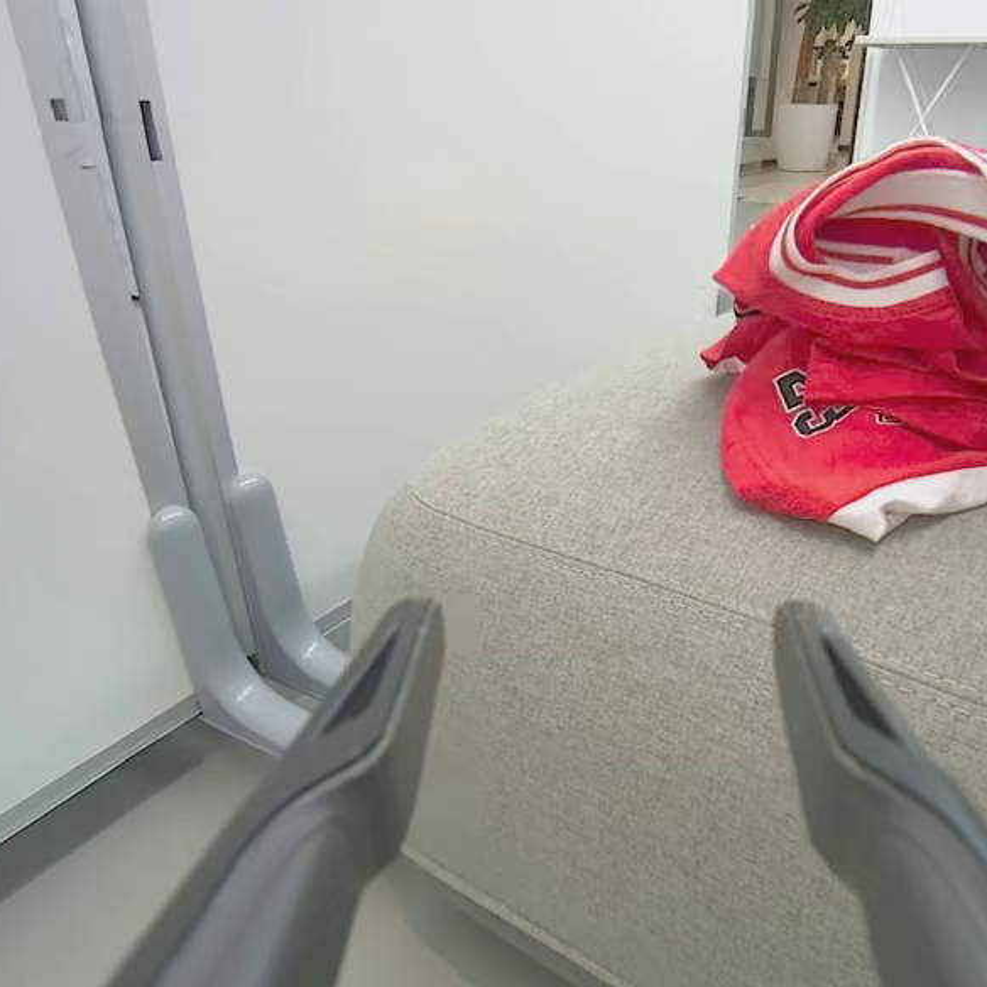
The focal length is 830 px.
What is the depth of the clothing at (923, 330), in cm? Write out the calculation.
True size: about 13.9 cm
Edges: (869, 161), (979, 504)
Apparent size = sqrt((979 - 869)^2 + (504 - 161)^2) = 360 px
Depth = focal length * true size / apparent size = 830 * 13.9 / 360 = 32.0 cm
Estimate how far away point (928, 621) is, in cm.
29.8
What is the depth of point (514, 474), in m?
0.403
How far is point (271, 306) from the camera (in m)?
0.626
